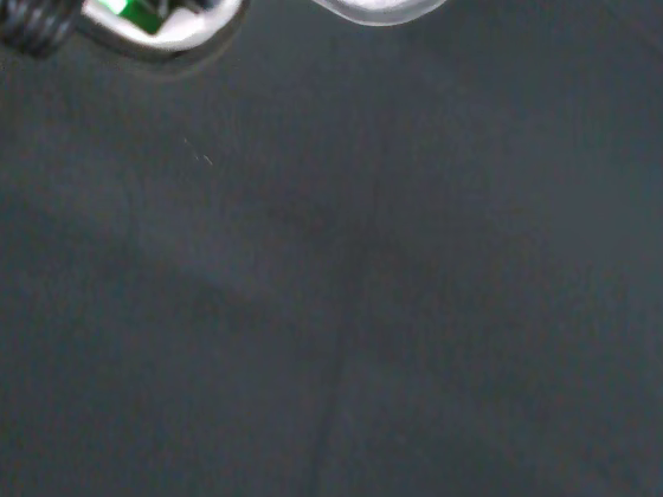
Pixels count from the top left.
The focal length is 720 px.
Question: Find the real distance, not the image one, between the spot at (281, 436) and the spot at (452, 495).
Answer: Approx. 103 mm.

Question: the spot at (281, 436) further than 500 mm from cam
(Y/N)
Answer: N.

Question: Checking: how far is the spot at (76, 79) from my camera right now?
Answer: Approx. 330 mm.

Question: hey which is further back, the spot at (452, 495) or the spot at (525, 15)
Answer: The spot at (525, 15).

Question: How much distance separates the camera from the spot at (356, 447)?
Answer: Approx. 348 mm.

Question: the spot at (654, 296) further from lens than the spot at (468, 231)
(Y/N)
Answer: Y.

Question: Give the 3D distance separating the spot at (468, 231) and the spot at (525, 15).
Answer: Approx. 220 mm.

